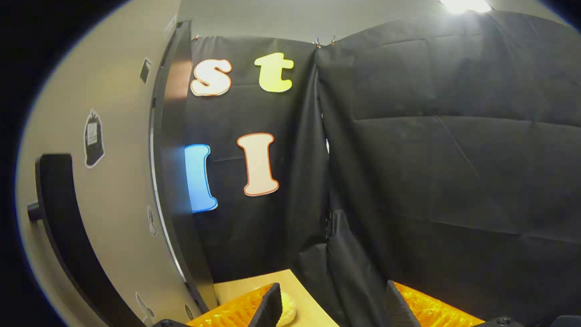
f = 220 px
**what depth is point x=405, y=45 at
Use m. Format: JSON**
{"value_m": 0.560}

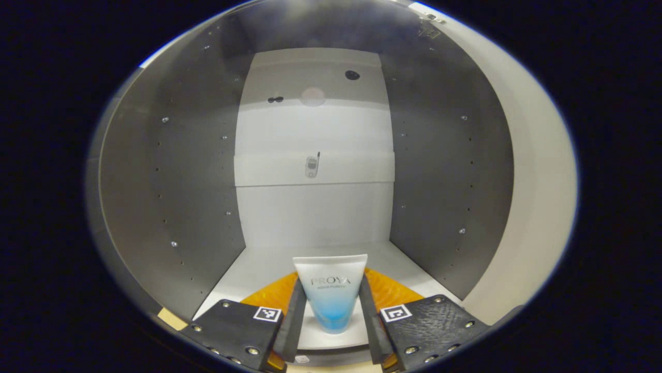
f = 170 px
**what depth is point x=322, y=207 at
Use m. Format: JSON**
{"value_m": 0.375}

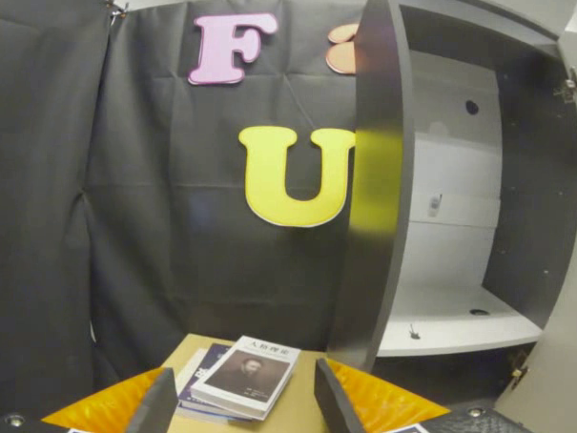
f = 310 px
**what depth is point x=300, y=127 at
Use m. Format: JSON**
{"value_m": 0.921}

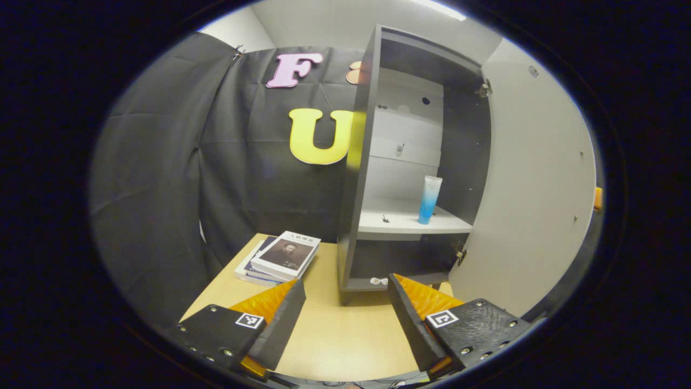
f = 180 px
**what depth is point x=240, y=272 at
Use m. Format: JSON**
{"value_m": 0.512}

